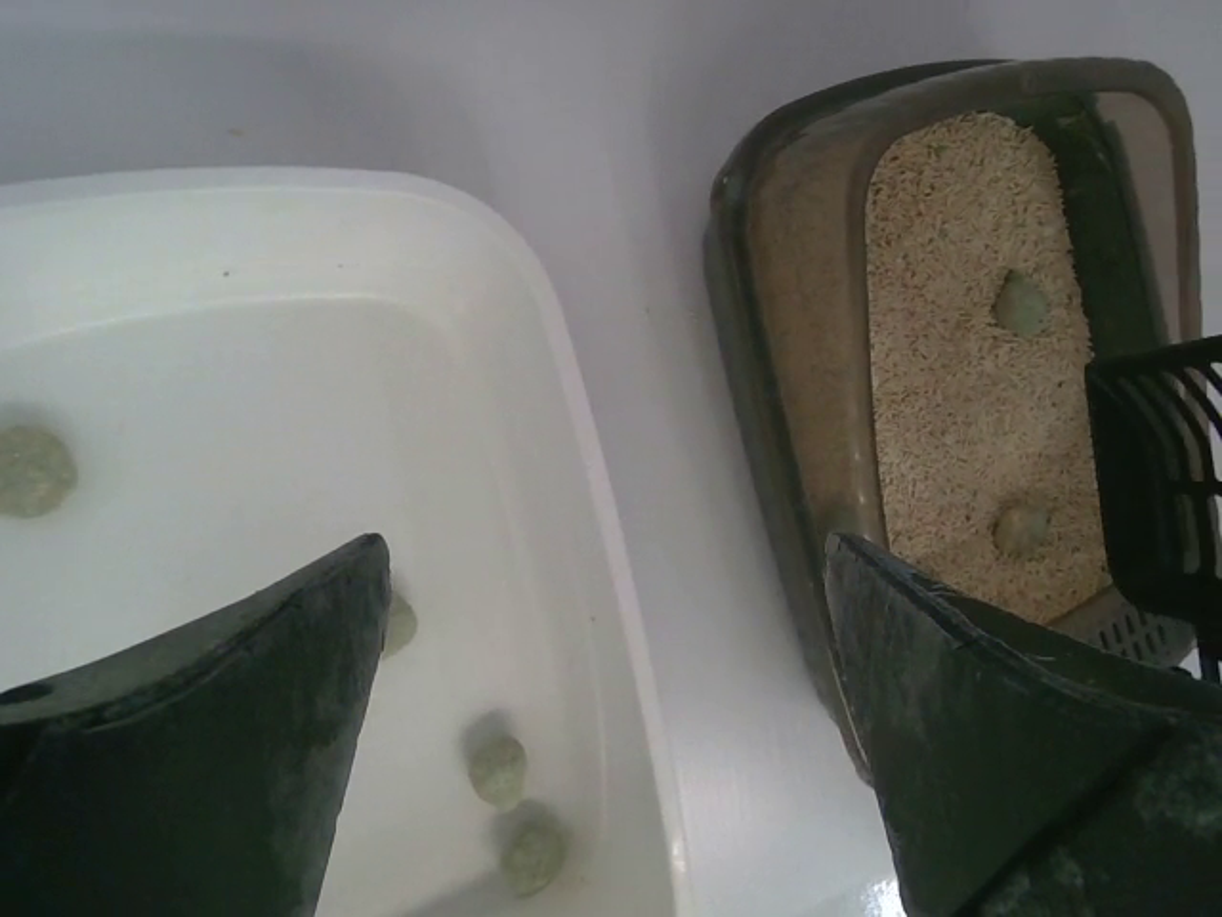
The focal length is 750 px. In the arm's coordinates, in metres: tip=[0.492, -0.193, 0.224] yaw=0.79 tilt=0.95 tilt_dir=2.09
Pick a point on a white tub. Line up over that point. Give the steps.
White tub: pixel (442, 365)
Going straight down, the gripper lands at: (454, 510)
Gap right in the image ≈ -0.006 m
Gap up in the image ≈ 0.066 m
Image right, in the arm's axes = (cos(yaw), sin(yaw)) = (cos(0.79), sin(0.79)) = (0.704, 0.710)
Image up, in the arm's axes = (-sin(yaw), cos(yaw)) = (-0.710, 0.704)
Move = gap right · image right + gap up · image up = -0.006 · (0.704, 0.710) + 0.066 · (-0.710, 0.704) = (-0.051, 0.042) m
Goal = tip + move = (0.492, -0.193) + (-0.051, 0.042) = (0.441, -0.151) m
Length of the move = √((-0.051)² + 0.042²) = 0.066 m
Lined up before moving (within 0.02 m)? 0.066 ≥ 0.02, so no
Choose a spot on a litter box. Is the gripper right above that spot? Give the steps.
Litter box: pixel (793, 287)
Going straight down, the gripper lands at: (454, 510)
Gap right in the image ≈ 0.126 m
Gap up in the image ≈ 0.093 m
Image right, in the arm's axes = (cos(yaw), sin(yaw)) = (cos(0.79), sin(0.79)) = (0.704, 0.710)
Image up, in the arm's axes = (-sin(yaw), cos(yaw)) = (-0.710, 0.704)
Move = gap right · image right + gap up · image up = 0.126 · (0.704, 0.710) + 0.093 · (-0.710, 0.704) = (0.023, 0.155) m
Goal = tip + move = (0.492, -0.193) + (0.023, 0.155) = (0.515, -0.038) m
Length of the move = √(0.023² + 0.155²) = 0.157 m
Lined up (within 0.02 m)? 0.157 ≥ 0.02, so no
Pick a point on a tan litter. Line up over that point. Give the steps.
Tan litter: pixel (955, 383)
Going straight down, the gripper lands at: (454, 510)
Gap right in the image ≈ 0.284 m
Gap up in the image ≈ 0.067 m
Image right, in the arm's axes = (cos(yaw), sin(yaw)) = (cos(0.79), sin(0.79)) = (0.704, 0.710)
Image up, in the arm's axes = (-sin(yaw), cos(yaw)) = (-0.710, 0.704)
Move = gap right · image right + gap up · image up = 0.284 · (0.704, 0.710) + 0.067 · (-0.710, 0.704) = (0.152, 0.249) m
Goal = tip + move = (0.492, -0.193) + (0.152, 0.249) = (0.644, 0.056) m
Length of the move = √(0.152² + 0.249²) = 0.292 m
Lined up before moving (within 0.02 m)? 0.292 ≥ 0.02, so no
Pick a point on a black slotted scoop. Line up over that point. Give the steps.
Black slotted scoop: pixel (1156, 461)
Going straight down, the gripper lands at: (454, 510)
Gap right in the image ≈ 0.268 m
Gap up in the image ≈ 0.019 m
Image right, in the arm's axes = (cos(yaw), sin(yaw)) = (cos(0.79), sin(0.79)) = (0.704, 0.710)
Image up, in the arm's axes = (-sin(yaw), cos(yaw)) = (-0.710, 0.704)
Move = gap right · image right + gap up · image up = 0.268 · (0.704, 0.710) + 0.019 · (-0.710, 0.704) = (0.175, 0.204) m
Goal = tip + move = (0.492, -0.193) + (0.175, 0.204) = (0.667, 0.011) m
Length of the move = √(0.175² + 0.204²) = 0.269 m
Lined up before moving (within 0.02 m)? 0.269 ≥ 0.02, so no
